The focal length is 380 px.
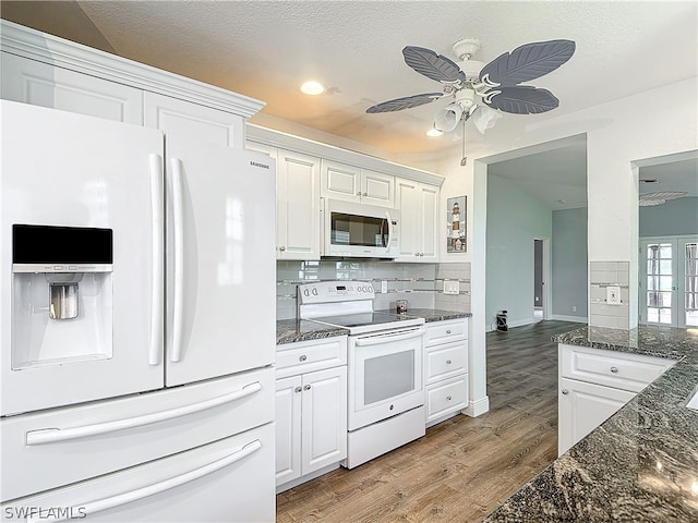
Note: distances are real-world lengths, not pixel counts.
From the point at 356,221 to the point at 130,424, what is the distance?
6.93 ft

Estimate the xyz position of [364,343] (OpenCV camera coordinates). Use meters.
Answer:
(0.11, 0.55, 2.55)

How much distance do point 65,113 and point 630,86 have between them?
3137 mm

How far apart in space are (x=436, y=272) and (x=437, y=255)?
0.61 feet

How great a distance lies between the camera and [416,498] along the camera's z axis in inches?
87.2

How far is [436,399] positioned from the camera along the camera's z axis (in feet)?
10.3

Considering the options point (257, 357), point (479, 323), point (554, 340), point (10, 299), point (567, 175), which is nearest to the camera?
point (10, 299)

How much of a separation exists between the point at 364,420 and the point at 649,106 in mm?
2874

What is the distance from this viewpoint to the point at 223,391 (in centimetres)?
156

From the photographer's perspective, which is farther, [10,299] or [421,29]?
[421,29]

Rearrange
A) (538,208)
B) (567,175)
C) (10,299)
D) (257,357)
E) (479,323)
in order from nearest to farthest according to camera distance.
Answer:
(10,299)
(257,357)
(479,323)
(567,175)
(538,208)

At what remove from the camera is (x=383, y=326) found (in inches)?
106

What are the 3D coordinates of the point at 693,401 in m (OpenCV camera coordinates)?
(1.24, 0.50, 1.36)

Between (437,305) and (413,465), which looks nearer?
(413,465)

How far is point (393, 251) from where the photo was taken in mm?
3299

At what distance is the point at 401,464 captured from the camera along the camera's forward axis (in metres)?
2.59

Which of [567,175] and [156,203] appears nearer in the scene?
[156,203]

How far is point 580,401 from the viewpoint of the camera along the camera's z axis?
2.30m

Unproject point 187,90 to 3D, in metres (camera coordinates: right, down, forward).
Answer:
(-0.81, -0.85, 1.89)

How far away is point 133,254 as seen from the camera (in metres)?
1.34

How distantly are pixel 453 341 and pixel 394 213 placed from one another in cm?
124

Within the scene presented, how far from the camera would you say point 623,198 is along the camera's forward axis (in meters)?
2.67

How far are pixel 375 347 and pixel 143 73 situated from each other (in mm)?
2059
